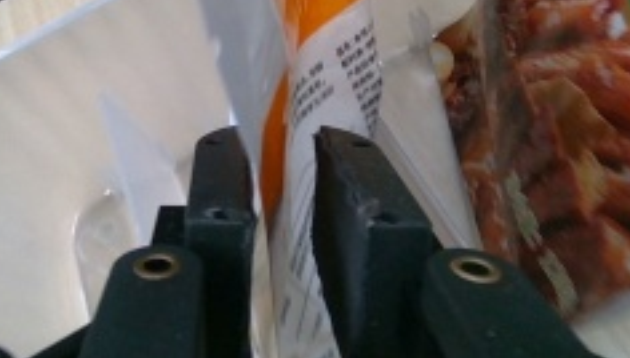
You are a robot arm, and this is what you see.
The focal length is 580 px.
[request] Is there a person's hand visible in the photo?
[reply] No, there is no hand in view.
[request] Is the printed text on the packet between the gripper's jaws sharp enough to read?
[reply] No, the small dark print is too blurry to read.
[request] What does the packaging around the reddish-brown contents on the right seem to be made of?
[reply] Clear plastic
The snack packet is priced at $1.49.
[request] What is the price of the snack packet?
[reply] $1.49
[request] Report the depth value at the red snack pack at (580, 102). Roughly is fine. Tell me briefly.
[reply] Maybe 0.15 metres.
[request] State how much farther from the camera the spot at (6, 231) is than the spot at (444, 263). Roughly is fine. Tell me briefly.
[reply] Looks like 0.14 metres.
